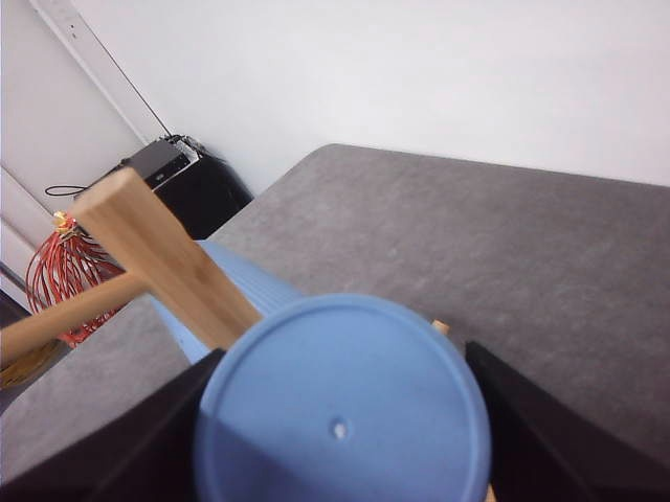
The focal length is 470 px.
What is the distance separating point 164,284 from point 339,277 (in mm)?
464

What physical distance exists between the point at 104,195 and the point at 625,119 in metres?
0.499

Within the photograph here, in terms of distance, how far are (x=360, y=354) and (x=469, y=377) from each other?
0.022 metres

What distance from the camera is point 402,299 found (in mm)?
546

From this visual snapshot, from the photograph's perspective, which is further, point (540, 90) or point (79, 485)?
point (540, 90)

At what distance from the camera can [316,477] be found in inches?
3.44

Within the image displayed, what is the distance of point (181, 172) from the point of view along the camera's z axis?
5.352 ft

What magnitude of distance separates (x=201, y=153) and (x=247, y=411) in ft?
5.575

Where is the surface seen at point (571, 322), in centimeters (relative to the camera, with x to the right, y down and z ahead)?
(20.4, 6.6, 42.7)

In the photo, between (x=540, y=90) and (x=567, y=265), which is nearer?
(x=567, y=265)

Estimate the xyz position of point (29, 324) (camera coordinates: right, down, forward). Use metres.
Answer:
(-0.096, 0.023, 0.146)

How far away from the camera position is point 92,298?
0.516 feet

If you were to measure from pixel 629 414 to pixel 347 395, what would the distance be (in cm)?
34.5

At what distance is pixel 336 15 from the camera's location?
69.6 cm

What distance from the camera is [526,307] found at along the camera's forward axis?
18.12 inches

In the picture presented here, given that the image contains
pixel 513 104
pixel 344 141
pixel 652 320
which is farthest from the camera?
pixel 344 141

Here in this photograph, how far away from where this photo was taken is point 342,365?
0.312 feet

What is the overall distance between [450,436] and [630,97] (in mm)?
486

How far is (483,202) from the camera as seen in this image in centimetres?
60.8

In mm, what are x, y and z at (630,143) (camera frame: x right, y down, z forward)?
(296, -109, 491)

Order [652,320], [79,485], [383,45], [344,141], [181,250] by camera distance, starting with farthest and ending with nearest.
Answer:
[344,141]
[383,45]
[652,320]
[181,250]
[79,485]

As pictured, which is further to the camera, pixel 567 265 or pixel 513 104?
pixel 513 104

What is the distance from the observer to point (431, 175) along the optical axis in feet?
2.340
